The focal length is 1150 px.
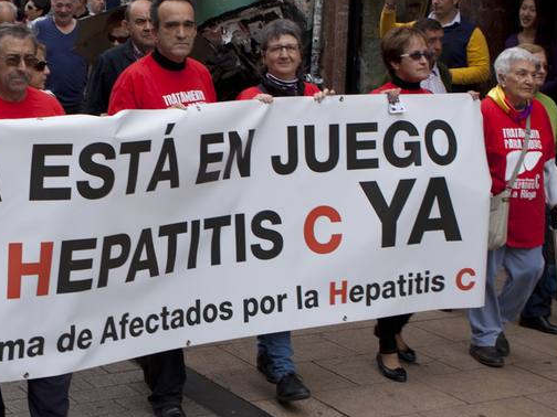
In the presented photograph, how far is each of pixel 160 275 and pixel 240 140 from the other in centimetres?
72

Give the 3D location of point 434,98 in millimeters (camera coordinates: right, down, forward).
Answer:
(750, -548, 5894)

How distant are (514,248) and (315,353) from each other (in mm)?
1225

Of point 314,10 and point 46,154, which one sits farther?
point 314,10

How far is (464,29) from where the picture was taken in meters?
9.13

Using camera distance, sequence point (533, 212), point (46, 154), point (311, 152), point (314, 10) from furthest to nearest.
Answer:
1. point (314, 10)
2. point (533, 212)
3. point (311, 152)
4. point (46, 154)

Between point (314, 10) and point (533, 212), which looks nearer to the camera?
point (533, 212)

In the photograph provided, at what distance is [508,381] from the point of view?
21.2 feet

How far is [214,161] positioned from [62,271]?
890 mm

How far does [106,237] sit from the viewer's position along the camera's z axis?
4.81m

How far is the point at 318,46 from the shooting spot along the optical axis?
1115 cm

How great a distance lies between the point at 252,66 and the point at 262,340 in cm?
447

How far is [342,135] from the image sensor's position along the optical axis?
220 inches

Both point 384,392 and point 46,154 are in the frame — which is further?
point 384,392

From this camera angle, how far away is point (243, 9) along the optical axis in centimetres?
1109

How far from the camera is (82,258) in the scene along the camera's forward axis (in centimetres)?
475

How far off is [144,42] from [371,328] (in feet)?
7.55

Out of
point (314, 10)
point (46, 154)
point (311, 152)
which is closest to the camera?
point (46, 154)

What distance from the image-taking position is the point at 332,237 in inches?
220

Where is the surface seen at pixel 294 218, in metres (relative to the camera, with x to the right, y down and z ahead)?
(0.06, 0.05, 5.45)

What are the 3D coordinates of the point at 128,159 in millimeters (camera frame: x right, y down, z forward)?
(-632, -207, 4842)

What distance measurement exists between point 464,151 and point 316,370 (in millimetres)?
1421

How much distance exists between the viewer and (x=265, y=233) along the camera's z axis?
5358 millimetres
